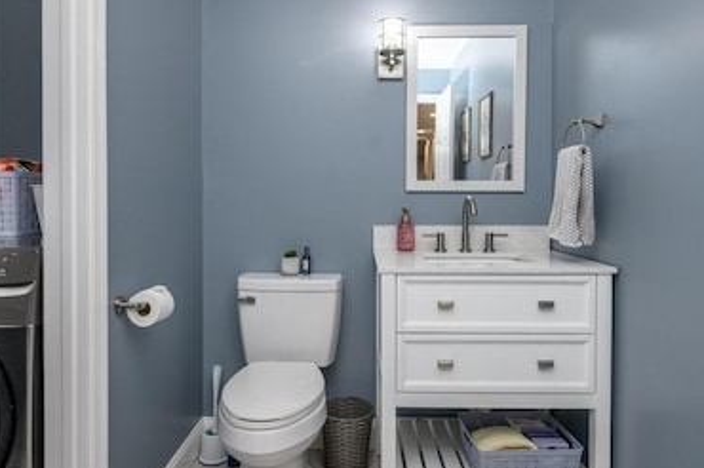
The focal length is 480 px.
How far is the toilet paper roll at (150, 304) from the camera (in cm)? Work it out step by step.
Endpoints: (127, 316), (173, 295)
Real span ≈ 14.7 cm
Apparent span = sqrt((173 - 127)^2 + (316 - 295)^2) = 51 px
Distance from the camera = focal length * real span / apparent span = 480 * 14.7 / 51 = 138.4 cm
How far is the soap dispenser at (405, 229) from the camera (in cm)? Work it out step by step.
Endpoints: (406, 207), (405, 252)
Real span ≈ 19.9 cm
Apparent span = sqrt((406 - 405)^2 + (252 - 207)^2) = 45 px
Distance from the camera = focal length * real span / apparent span = 480 * 19.9 / 45 = 212.3 cm
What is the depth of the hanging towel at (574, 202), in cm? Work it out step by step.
Endpoints: (571, 145), (571, 248)
Real span ≈ 34.7 cm
Apparent span = 248 - 145 = 103 px
Distance from the camera = focal length * real span / apparent span = 480 * 34.7 / 103 = 161.7 cm
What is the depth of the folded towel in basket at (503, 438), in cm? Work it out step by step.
Endpoints: (471, 442), (534, 443)
Real span ≈ 21.7 cm
Apparent span = sqrt((534 - 471)^2 + (443 - 442)^2) = 63 px
Distance from the camera = focal length * real span / apparent span = 480 * 21.7 / 63 = 165.3 cm
